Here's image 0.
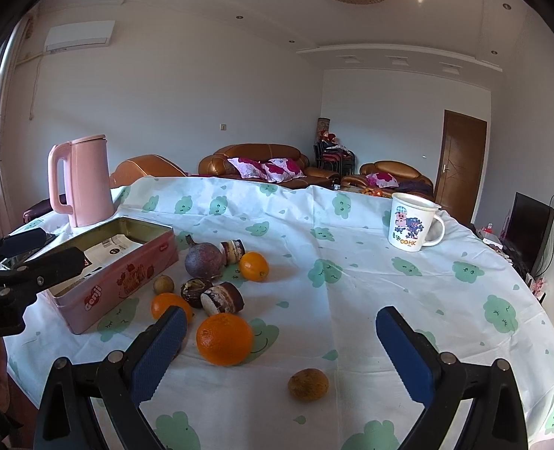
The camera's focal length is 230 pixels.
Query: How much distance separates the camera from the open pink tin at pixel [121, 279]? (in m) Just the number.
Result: 0.21
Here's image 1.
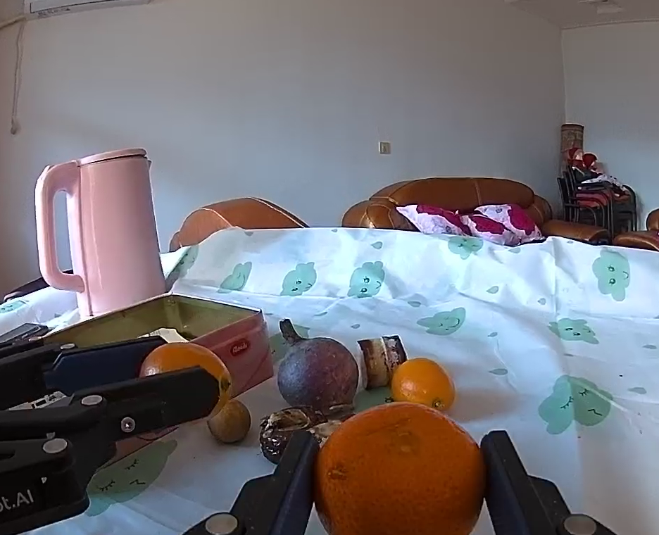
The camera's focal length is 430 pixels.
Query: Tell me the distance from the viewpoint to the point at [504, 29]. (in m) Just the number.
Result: 3.58
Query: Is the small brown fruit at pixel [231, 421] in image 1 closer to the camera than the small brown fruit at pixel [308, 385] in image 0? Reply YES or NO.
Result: NO
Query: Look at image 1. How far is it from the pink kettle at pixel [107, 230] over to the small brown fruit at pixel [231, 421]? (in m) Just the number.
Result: 0.41
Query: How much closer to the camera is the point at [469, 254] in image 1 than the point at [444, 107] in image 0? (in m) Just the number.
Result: 2.46
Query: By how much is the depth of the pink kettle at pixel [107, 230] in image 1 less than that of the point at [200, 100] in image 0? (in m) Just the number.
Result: 1.99
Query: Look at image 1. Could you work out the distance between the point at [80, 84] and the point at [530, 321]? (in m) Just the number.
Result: 2.64
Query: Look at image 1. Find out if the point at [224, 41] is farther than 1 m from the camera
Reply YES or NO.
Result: YES
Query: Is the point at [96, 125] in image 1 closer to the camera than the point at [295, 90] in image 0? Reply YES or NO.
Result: YES
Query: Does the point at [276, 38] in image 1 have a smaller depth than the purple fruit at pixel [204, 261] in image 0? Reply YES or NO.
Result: NO
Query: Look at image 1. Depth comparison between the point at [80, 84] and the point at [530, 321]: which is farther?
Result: point at [80, 84]
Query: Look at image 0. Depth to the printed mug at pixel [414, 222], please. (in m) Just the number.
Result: 0.36
